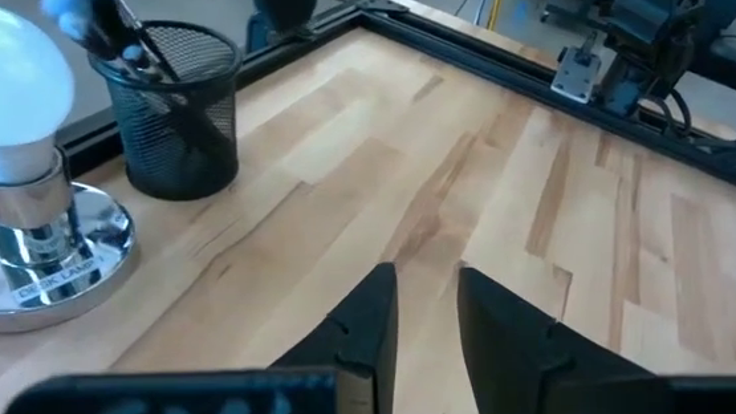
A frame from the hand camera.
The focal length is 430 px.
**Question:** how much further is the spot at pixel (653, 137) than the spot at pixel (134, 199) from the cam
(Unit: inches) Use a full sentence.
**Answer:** Along the viewing axis, the spot at pixel (653, 137) lies beyond the spot at pixel (134, 199) by 7.3 inches.

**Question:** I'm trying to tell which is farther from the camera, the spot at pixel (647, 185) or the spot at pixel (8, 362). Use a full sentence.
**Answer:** Measured from the camera, the farther of the spot at pixel (647, 185) and the spot at pixel (8, 362) is the spot at pixel (647, 185).

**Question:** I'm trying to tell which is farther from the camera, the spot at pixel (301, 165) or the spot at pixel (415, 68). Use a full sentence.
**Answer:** Depth comparison of the spot at pixel (301, 165) and the spot at pixel (415, 68): the farther is the spot at pixel (415, 68).

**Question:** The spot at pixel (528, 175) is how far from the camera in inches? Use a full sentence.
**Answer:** The z-distance from the camera to the spot at pixel (528, 175) is 16.8 inches.

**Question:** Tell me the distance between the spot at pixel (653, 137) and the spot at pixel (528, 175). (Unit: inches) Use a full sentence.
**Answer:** The estimated distance from the spot at pixel (528, 175) to the spot at pixel (653, 137) is 8.3 inches.

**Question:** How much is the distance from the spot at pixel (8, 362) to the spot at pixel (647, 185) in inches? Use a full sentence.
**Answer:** distance from the spot at pixel (8, 362) to the spot at pixel (647, 185) is roughly 21.7 inches

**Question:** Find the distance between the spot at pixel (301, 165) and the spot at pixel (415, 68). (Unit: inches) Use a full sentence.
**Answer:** From the spot at pixel (301, 165) to the spot at pixel (415, 68) it is 9.9 inches.

